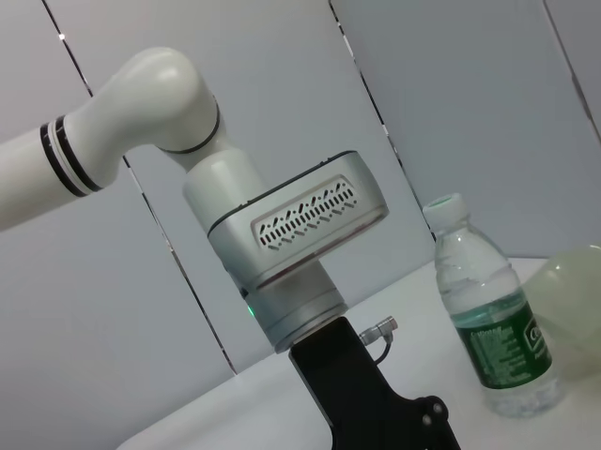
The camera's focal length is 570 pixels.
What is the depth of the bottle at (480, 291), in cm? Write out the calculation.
Physical size: about 18.0 cm
Endpoints: (441, 198), (533, 414)
Size in the image = sqrt((533 - 441)^2 + (414 - 198)^2) = 235 px
Distance = focal length * physical size / size in the image = 570 * 18.0 / 235 = 43.7 cm
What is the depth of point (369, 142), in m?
0.954
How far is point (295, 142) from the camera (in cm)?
91.4
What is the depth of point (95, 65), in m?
0.825
